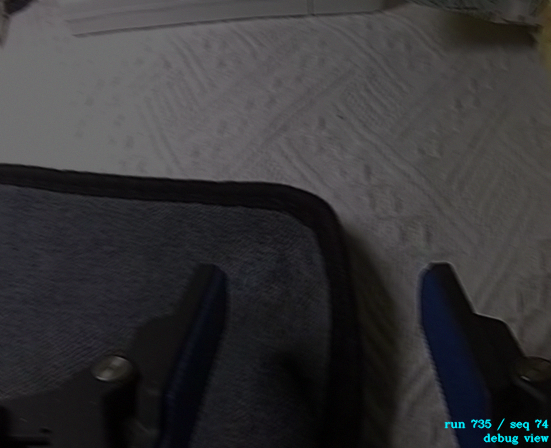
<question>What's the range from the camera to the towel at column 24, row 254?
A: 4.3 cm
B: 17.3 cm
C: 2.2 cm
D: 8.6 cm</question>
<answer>B: 17.3 cm</answer>
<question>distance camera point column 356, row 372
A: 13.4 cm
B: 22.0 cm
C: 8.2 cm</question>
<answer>A: 13.4 cm</answer>
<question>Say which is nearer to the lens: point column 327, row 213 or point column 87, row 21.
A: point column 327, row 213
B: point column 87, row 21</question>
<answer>A: point column 327, row 213</answer>
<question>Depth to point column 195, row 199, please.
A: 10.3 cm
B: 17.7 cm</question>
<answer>B: 17.7 cm</answer>
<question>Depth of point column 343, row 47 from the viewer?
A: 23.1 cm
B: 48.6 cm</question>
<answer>A: 23.1 cm</answer>
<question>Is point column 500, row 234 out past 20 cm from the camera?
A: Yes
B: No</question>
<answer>B: No</answer>
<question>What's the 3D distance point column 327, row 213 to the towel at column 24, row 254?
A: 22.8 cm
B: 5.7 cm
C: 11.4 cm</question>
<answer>C: 11.4 cm</answer>
